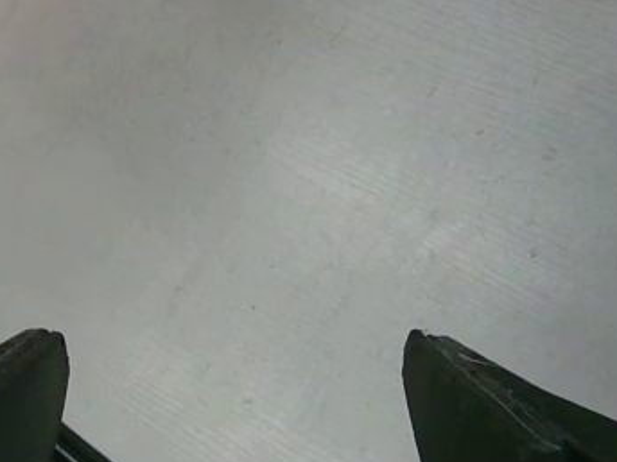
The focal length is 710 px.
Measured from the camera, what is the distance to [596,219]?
1.218 feet

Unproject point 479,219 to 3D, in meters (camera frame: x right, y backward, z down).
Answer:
(0.090, -0.385, -0.006)

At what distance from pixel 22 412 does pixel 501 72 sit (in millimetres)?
342

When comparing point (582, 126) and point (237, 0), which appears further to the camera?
point (237, 0)

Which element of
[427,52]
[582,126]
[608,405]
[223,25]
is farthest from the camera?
[223,25]

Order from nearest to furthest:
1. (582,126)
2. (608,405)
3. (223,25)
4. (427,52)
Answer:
1. (608,405)
2. (582,126)
3. (427,52)
4. (223,25)

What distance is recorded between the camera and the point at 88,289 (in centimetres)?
43.4

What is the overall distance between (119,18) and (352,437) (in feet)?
1.013

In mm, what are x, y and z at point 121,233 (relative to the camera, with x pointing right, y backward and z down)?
(-118, -436, 2)

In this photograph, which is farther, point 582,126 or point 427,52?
point 427,52

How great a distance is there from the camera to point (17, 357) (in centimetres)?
11.7

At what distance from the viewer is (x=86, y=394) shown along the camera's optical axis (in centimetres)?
42.0

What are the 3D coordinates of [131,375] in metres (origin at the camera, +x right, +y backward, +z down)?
(-0.106, -0.416, 0.087)

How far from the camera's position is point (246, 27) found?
1.450 ft

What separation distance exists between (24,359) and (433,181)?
30.5 centimetres

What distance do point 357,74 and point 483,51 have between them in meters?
0.070

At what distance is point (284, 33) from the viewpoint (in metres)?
0.435

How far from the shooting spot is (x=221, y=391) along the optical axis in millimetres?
401

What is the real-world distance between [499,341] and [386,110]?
0.141m

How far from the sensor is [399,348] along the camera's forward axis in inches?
15.04

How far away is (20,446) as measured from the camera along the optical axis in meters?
0.115

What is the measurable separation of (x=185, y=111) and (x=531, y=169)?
0.207 m

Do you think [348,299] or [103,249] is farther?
[103,249]
